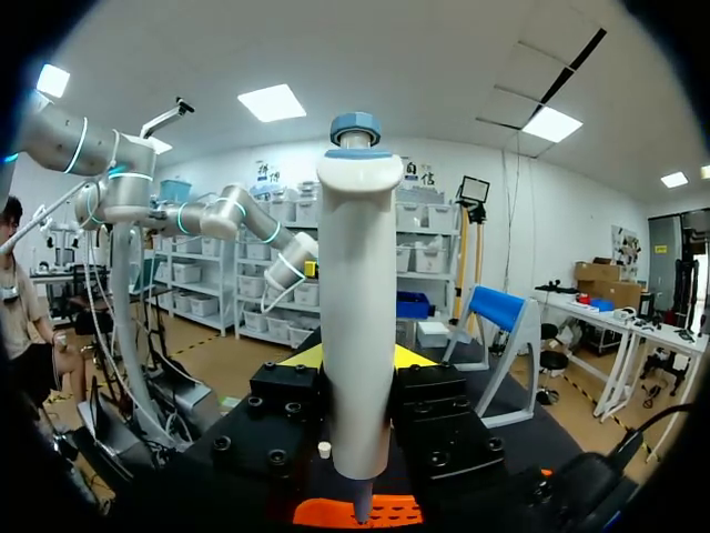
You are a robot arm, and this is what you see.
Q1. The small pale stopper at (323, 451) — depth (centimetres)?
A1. 26.9 centimetres

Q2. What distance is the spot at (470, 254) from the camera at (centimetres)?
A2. 251.1 centimetres

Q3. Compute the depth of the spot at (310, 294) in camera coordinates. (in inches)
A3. 89.4 inches

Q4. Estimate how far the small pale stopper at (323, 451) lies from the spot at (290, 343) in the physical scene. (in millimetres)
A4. 2199 millimetres

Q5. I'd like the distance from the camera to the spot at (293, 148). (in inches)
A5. 112.9 inches

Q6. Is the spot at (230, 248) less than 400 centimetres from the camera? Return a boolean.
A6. True

